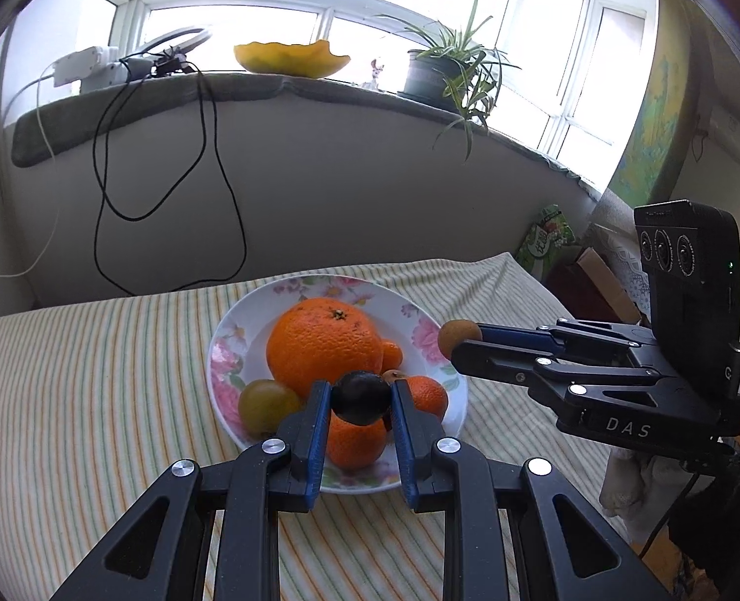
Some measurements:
Euclidean distance the point at (310, 111) to the small brown round fruit at pixel (458, 335) (inches):
14.7
Euclidean distance the dark round fruit at pixel (361, 397) to the yellow bowl at pixel (290, 57) (inches):
17.2
Euclidean distance the point at (531, 272) to the floral plate at pixel (418, 328) (inches):
28.1
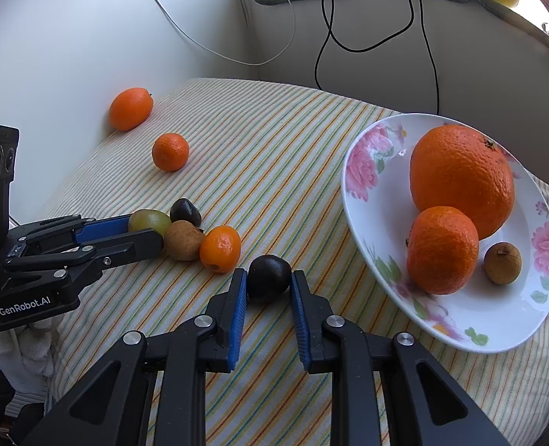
Euclidean distance the point at (272, 78) to the point at (131, 348) (inches):
23.1
Euclidean distance the dark fruit at pixel (269, 277) to the point at (296, 193) (inches):
2.9
Euclidean distance the point at (223, 147) to the point at (354, 206) (inches):
5.8
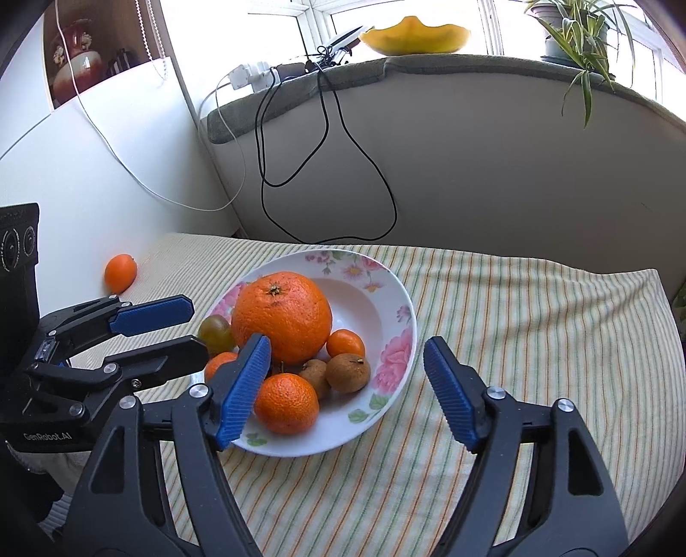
Euclidean distance the striped cloth at pixel (536, 325) to the floral plate at pixel (398, 343) (inches):
4.5
Euclidean distance the point at (522, 190) to the point at (422, 425) (inches):
14.6
Euclidean distance the point at (386, 108) to the point at (160, 333) (inches):
17.1
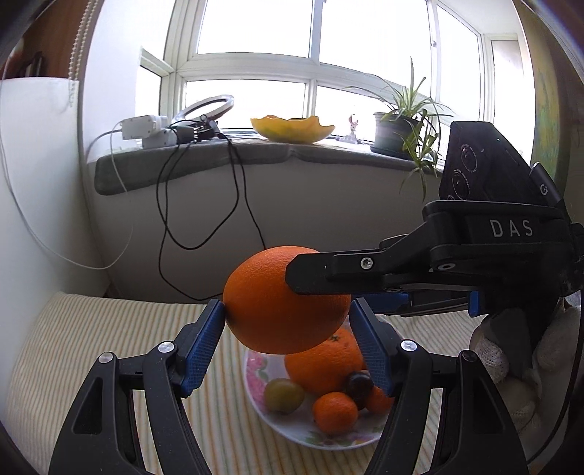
Euclidean distance the point at (262, 188) to the flowered white plate at pixel (255, 369) (inches):
13.0
Euclidean distance the green-yellow fruit at pixel (284, 396) to the large orange at pixel (284, 301) (inches):
4.1
Euclidean distance the dark fruit at pixel (359, 385) to the yellow bowl at pixel (292, 128) (inches):
16.9
